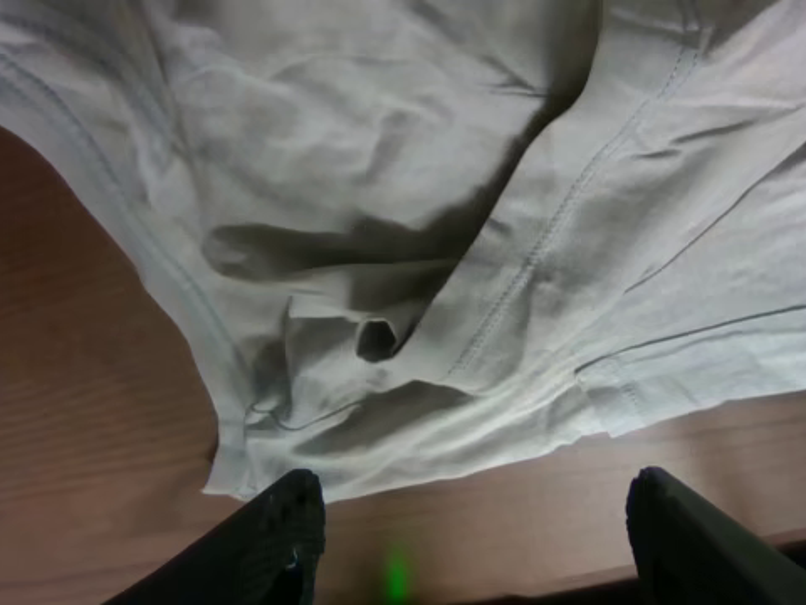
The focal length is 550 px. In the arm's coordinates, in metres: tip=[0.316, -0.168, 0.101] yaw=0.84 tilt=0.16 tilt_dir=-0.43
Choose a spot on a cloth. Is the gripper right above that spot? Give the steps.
Cloth: at (509, 227)
Spot straight below the gripper: (460, 219)
Error right in the image ≈ 0.015 m
Error up in the image ≈ 0.001 m
Image right, in the arm's axes = (cos(yaw), sin(yaw)) = (cos(0.84), sin(0.84)) = (0.667, 0.745)
Image up, in the arm's axes = (-sin(yaw), cos(yaw)) = (-0.745, 0.667)
Move = error right × image right + error up × image up = 0.015 × (0.667, 0.745) + 0.001 × (-0.745, 0.667) = (0.009, 0.012) m
Goal = tip + move = (0.316, -0.168) + (0.009, 0.012) = (0.325, -0.156) m
Distance to move = √(0.009² + 0.012²) = 0.015 m
Lined up (within 0.02 m)? 0.015 < 0.02, so yes
